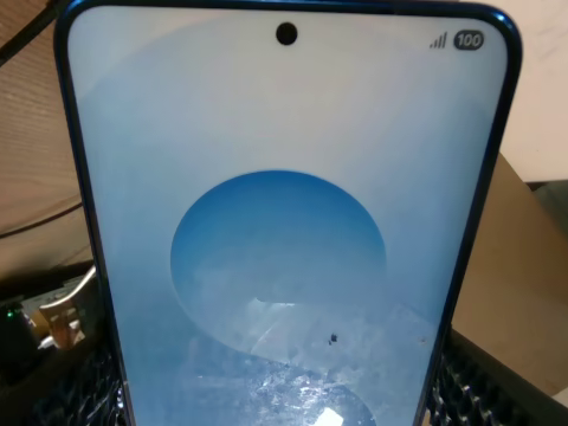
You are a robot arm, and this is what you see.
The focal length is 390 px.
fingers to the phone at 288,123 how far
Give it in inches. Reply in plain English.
The distance separating the phone at 288,123 from the fingertips is 2.2 in.
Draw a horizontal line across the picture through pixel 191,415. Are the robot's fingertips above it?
Yes.
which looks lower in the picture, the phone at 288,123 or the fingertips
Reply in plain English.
The fingertips are lower in the picture.
